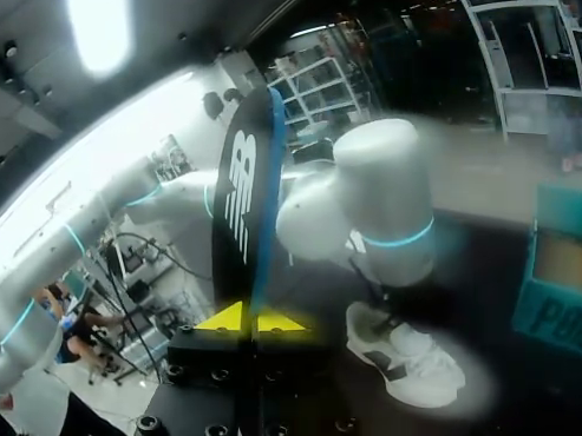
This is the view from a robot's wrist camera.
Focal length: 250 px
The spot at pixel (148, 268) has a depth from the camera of 2.87 metres.
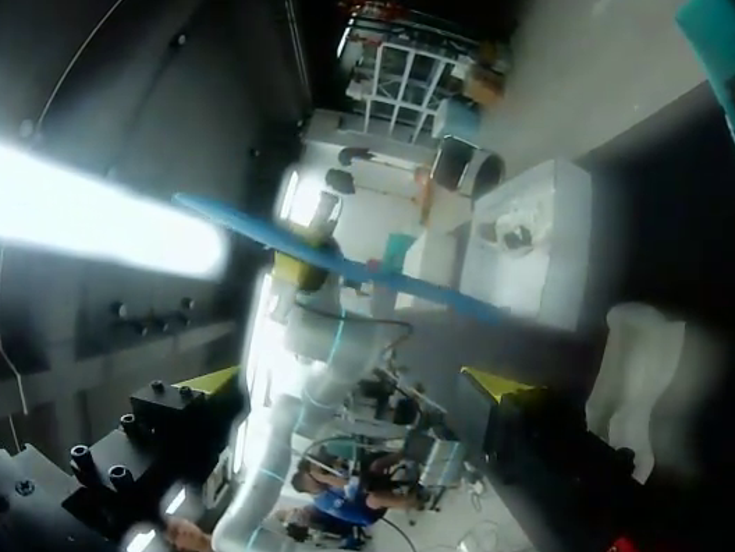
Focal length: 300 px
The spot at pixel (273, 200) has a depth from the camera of 4.69 metres.
